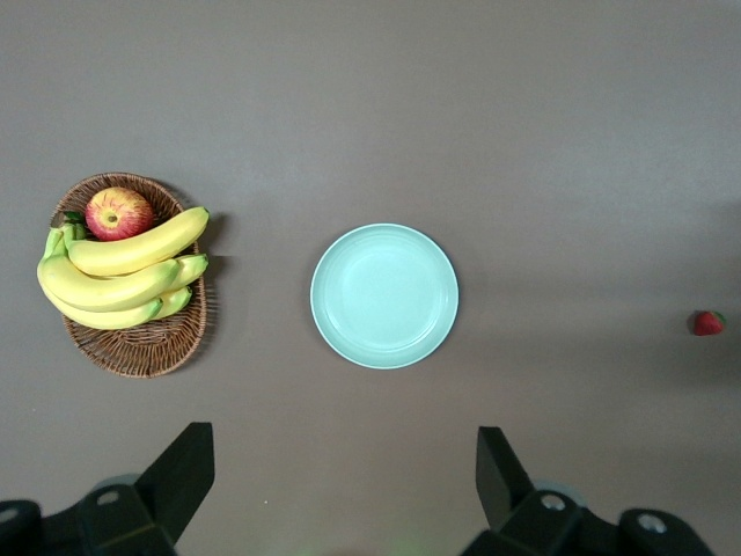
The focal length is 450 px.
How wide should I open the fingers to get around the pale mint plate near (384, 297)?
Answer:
Around 20.2cm across.
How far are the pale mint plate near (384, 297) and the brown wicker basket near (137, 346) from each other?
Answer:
approx 36.2cm
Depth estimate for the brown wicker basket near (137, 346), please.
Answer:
About 64.0cm.
